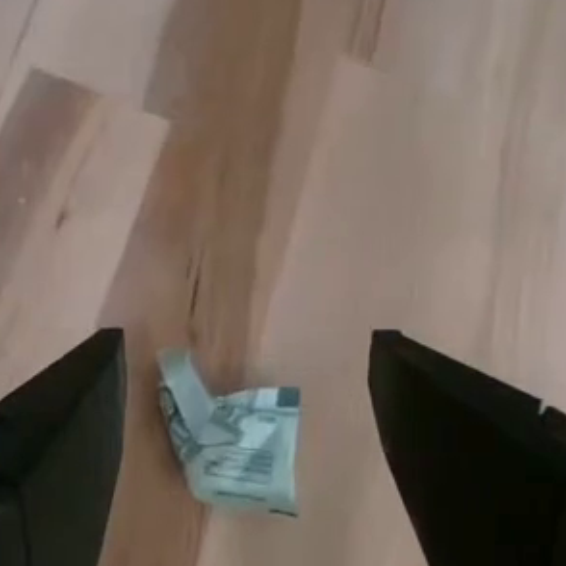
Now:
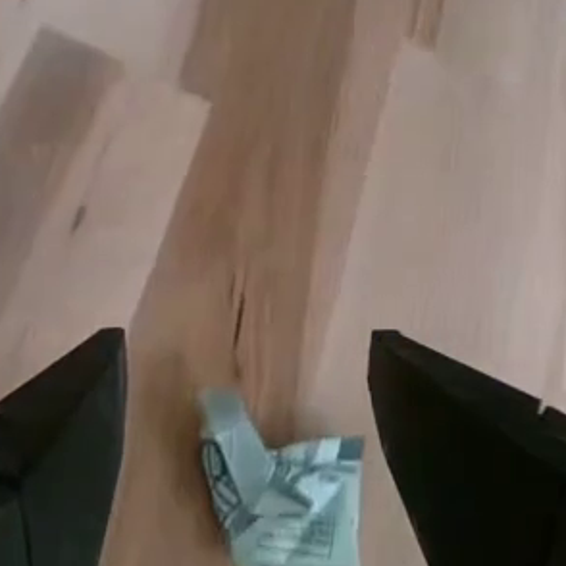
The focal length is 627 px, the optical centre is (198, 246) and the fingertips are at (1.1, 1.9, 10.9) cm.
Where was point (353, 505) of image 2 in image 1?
[290, 442]
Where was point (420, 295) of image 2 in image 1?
[358, 270]
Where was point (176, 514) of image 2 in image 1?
[142, 449]
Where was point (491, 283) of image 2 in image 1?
[426, 259]
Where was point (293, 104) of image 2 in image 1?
[242, 117]
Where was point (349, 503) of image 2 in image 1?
[286, 440]
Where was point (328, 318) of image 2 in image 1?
[271, 291]
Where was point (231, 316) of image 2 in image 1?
[188, 292]
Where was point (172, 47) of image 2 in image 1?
[138, 77]
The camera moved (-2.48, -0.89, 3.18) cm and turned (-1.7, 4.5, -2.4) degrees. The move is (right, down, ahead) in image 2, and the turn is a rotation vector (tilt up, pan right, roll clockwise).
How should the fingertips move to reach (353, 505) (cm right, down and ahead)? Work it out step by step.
Match in image 1: (290, 442)
Lens distortion: small
Without the rotation = (290, 442) rotated by (1.7, -4.5, 2.4) degrees = (232, 423)
Disparity in x = 232 - 353 = -121 px
Pixels from centre = 232 - 198 = 34 px
Depth = (focal length * move right - pixels from centre * move ahead) / disparity = (627 * (-2.48) - 34 * 3.18) / (-121) = (-1554.96 - 108.12) / (-121) = -1663.08 / (-121) = 13.7 cm
Right of the camera = (x - centre x) * depth / focal length = (353 - 198) * 13.7 / 627 = 3.4 cm
Down from the camera = (y - centre y) * depth / focal length = (505 - 246) * 13.7 / 627 = 5.7 cm
From the fingertips = (right, down, depth) - fingertips = (3.4, 5.7, 13.7) - (1.1, 1.9, 10.9) = (2.3, 3.8, 2.8) cm
If I closed now, would that point be between the fingertips? no
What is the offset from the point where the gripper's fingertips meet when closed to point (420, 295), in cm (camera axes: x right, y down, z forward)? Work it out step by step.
Match in image 1: (358, 270)
Lens distortion: small
Without the rotation = (358, 270) rotated by (1.7, -4.5, 2.4) degrees = (306, 257)
Disparity in x = 306 - 420 = -114 px
Pixels from centre = 306 - 198 = 108 px
Depth = (focal length * move right - pixels from centre * move ahead) / disparity = (627 * (-2.48) - 108 * 3.18) / (-114) = (-1554.96 - 343.44) / (-114) = -1898.4 / (-114) = 16.7 cm
Right of the camera = (x - centre x) * depth / focal length = (420 - 198) * 16.7 / 627 = 5.9 cm
Down from the camera = (y - centre y) * depth / focal length = (295 - 246) * 16.7 / 627 = 1.3 cm
From the fingertips = (right, down, depth) - fingertips = (5.9, 1.3, 16.7) - (1.1, 1.9, 10.9) = (4.8, -0.6, 5.8) cm
If I closed now, would that point be between the fingertips? no
